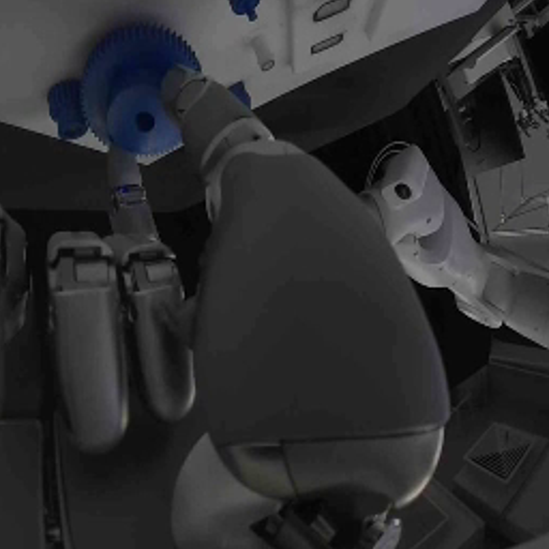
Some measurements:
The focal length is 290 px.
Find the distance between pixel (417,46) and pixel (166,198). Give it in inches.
It comes to 16.2in.

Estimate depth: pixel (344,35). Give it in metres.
0.175m from the camera.

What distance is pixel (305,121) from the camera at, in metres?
It's about 0.378m away.

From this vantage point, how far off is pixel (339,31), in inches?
Somewhere near 6.5in.

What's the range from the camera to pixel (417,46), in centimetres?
Depth: 26.6cm.

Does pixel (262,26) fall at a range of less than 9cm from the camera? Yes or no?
no

